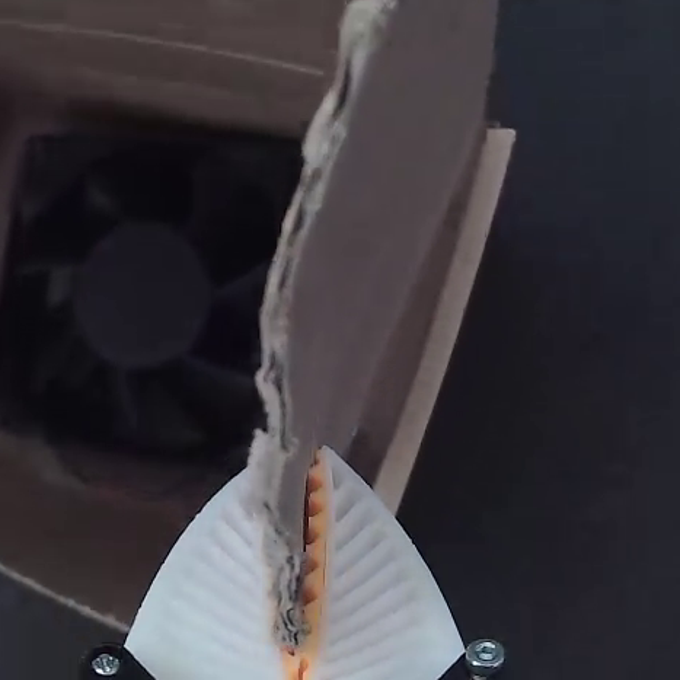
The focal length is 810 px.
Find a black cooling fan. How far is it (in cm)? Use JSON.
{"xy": [140, 294], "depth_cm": 22.9}
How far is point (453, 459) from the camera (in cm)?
24.4
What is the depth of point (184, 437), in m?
0.238
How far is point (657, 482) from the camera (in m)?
0.230
